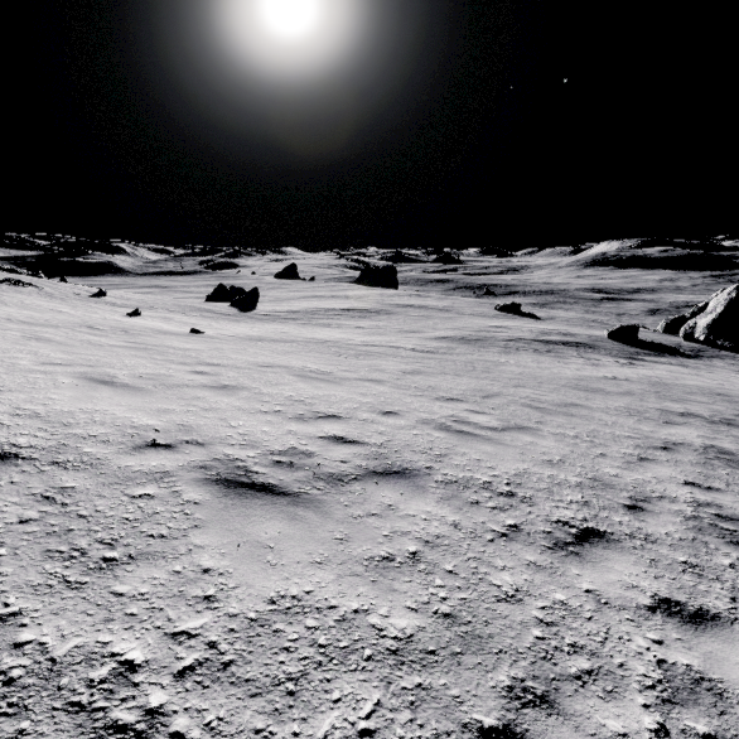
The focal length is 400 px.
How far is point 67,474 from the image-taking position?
12.1ft

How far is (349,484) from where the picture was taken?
455cm

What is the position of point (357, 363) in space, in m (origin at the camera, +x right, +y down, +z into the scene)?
(-0.38, -0.18, 13.59)

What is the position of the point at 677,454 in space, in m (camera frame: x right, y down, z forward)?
(6.25, 1.73, 7.96)

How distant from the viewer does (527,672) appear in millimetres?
2481

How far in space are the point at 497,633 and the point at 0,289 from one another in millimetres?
29086

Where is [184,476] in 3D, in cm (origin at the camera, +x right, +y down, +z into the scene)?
(-182, 106, 405)

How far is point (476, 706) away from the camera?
7.23 feet

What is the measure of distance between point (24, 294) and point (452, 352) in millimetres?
22905

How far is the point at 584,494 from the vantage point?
17.4 feet

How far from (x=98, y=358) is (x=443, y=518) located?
25.2 feet

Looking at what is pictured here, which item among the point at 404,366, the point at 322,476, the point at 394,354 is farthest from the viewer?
the point at 394,354

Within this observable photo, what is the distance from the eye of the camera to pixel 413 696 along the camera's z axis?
7.22ft

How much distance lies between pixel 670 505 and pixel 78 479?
7021 millimetres

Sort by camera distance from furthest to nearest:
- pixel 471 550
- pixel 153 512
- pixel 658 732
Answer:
pixel 471 550 > pixel 153 512 > pixel 658 732

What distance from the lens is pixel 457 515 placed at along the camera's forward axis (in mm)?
4246

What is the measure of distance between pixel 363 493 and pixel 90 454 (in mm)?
2788

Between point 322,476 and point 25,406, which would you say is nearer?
point 322,476

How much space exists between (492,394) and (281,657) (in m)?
9.86

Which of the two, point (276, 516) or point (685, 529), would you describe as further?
point (685, 529)

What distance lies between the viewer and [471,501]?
4613 millimetres

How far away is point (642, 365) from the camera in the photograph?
2057 cm
